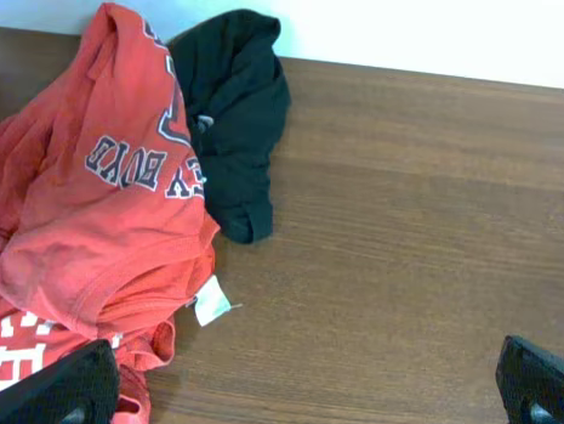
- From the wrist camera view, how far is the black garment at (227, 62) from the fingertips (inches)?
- 15.8 in
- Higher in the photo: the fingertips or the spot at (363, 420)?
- the fingertips
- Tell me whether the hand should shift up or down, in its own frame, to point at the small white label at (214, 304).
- down
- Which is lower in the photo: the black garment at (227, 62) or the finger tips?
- the finger tips
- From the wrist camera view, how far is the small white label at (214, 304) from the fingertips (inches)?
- 11.6 in
